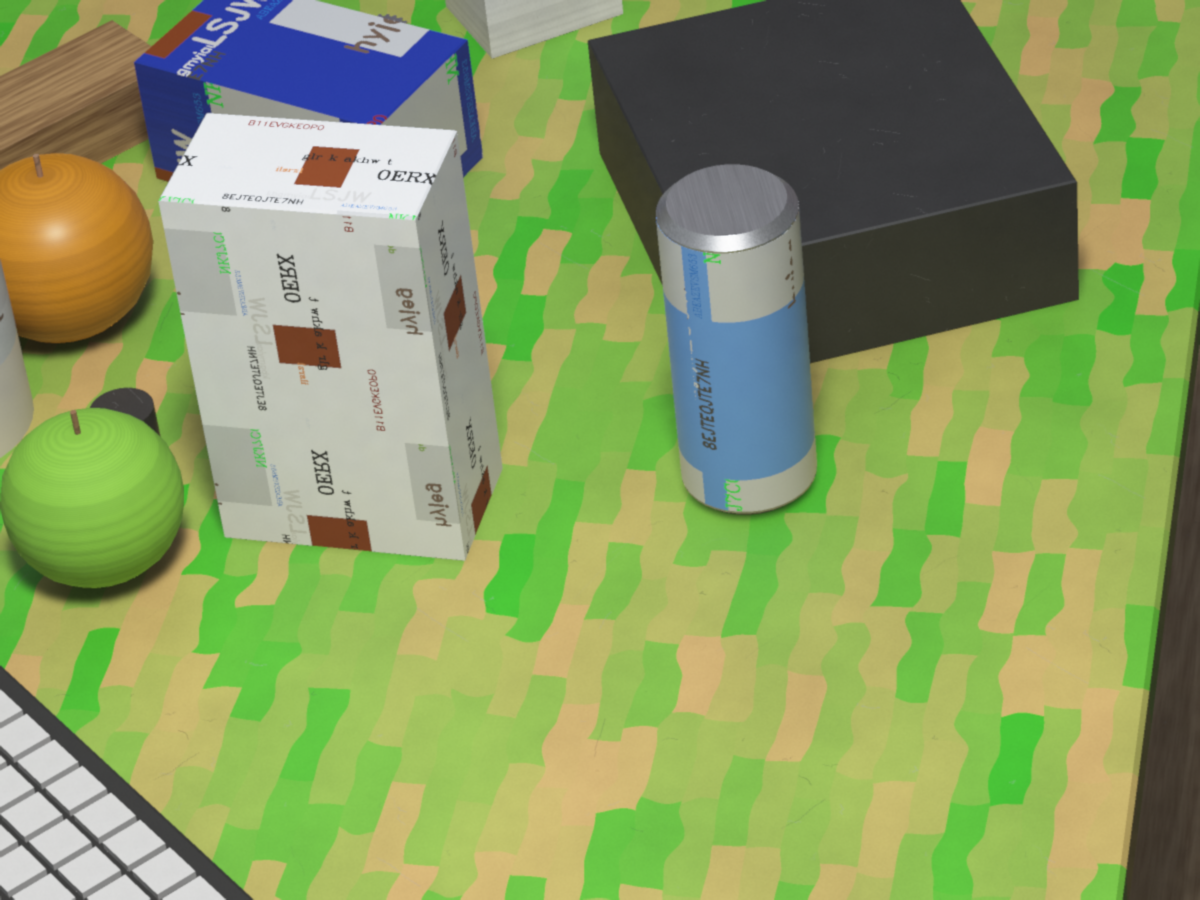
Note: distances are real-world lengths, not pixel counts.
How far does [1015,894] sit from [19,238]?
1.672 feet

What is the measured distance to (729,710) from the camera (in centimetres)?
142.9

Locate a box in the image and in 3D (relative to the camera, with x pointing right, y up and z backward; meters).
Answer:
[860, 153], at (0.106, 0.120, -1.587)

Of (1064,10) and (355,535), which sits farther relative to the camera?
(1064,10)

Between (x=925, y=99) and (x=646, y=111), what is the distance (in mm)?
116

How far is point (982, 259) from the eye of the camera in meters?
1.572

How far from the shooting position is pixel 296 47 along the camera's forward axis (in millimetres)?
1680

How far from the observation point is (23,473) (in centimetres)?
148.1

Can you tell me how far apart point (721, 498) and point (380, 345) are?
0.500ft

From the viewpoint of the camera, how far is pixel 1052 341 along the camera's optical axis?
5.181 feet

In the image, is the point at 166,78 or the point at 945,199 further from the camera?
the point at 166,78

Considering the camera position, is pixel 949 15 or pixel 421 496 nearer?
pixel 421 496

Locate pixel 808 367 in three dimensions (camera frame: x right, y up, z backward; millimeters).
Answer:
(79, 31, -1488)

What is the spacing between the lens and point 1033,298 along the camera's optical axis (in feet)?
5.219

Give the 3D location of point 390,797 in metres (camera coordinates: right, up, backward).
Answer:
(-0.075, -0.125, -1.410)

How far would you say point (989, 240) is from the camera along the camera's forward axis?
1.567 metres

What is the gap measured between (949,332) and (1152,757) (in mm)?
826

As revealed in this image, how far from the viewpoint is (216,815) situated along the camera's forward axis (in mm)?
1410
